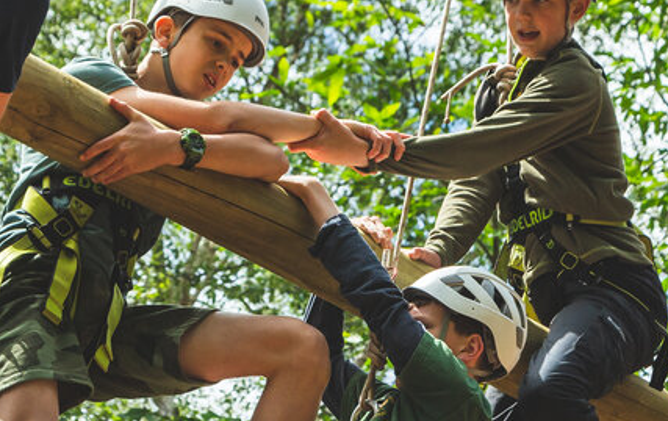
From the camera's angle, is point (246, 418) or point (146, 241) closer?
point (146, 241)

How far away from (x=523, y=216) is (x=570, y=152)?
0.89 feet

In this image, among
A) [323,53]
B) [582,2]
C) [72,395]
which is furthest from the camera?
[323,53]

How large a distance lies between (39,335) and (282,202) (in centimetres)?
83

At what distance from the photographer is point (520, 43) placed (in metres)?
4.74

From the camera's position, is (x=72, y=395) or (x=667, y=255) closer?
(x=72, y=395)

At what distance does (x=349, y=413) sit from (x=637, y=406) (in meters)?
0.98

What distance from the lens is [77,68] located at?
170 inches

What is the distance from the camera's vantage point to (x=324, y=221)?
4391 millimetres

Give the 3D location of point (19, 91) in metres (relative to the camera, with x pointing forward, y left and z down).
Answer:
(3.91, 0.75, -0.28)

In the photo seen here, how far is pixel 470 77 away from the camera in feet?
16.3

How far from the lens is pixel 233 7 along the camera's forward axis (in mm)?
4329

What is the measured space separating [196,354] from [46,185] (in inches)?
22.5

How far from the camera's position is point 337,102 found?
12.7 meters

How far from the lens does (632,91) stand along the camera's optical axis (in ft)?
42.8

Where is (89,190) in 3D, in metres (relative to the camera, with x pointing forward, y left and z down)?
(4.12, 0.62, -0.05)

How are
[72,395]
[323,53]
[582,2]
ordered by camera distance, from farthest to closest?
[323,53] → [582,2] → [72,395]

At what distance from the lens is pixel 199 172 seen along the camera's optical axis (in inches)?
167

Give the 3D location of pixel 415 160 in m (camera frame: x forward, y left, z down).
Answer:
(4.48, -0.22, -0.14)

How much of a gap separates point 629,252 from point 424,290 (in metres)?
0.64

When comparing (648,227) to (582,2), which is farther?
(648,227)

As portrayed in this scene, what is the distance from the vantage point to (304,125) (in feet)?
14.2

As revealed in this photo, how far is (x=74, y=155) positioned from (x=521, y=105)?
1.27 m
